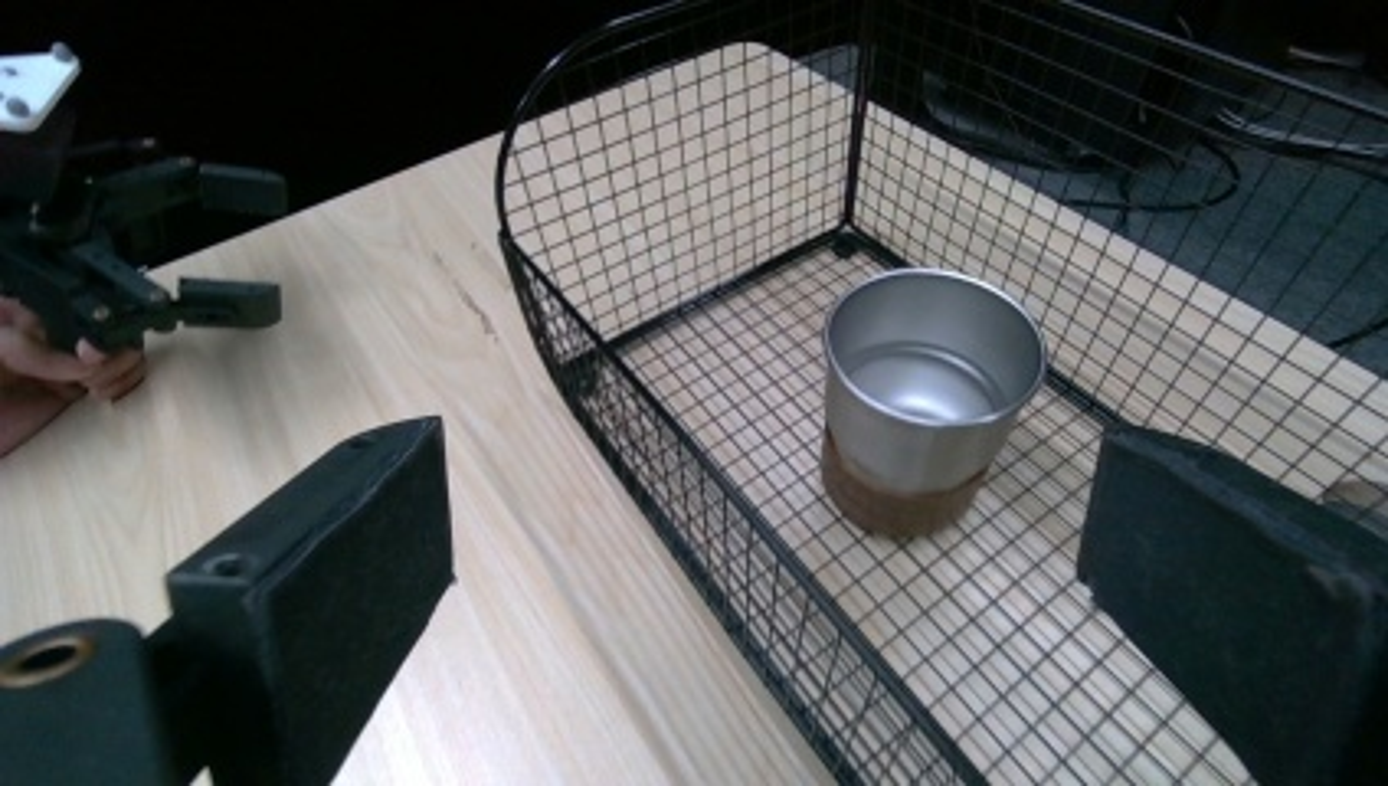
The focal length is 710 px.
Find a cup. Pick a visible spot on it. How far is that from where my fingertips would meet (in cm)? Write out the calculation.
Where the fingertips would meet: pixel (749, 434), depth ≈ 11.2 cm
Cup: pixel (931, 342), depth ≈ 30.6 cm
Forward = object depth − fingertip depth = 30.6 − 11.2 = 19.4 cm
Right of the fingertips ≈ 9.4 cm
Down from the fingertips ≈ -2.8 cm
Total distance = √(forward² + right² + down²) = √(19.4² + 9.4² + (-2.8)²) = 21.7 cm
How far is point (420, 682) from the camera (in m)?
0.28
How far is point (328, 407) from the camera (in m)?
0.38
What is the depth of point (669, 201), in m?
0.48
